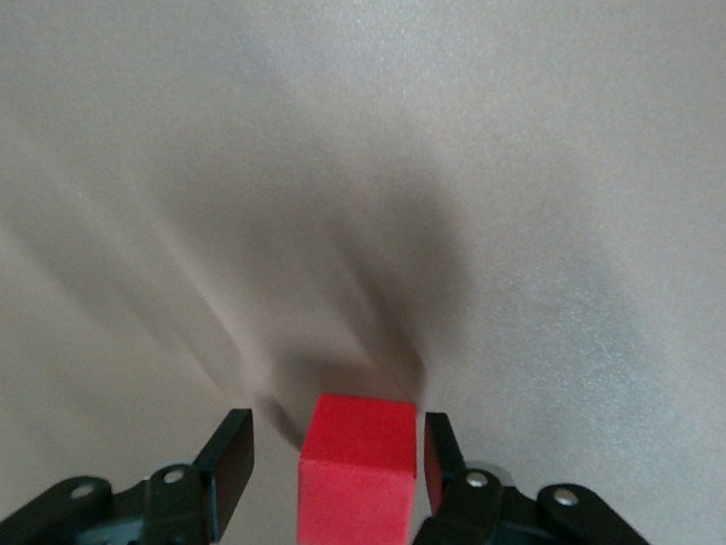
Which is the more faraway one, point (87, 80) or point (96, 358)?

Point (96, 358) is farther.

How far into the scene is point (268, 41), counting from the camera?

Roughly 12.6 cm.

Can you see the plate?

no

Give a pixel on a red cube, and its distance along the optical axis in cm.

(358, 487), 12.8 cm

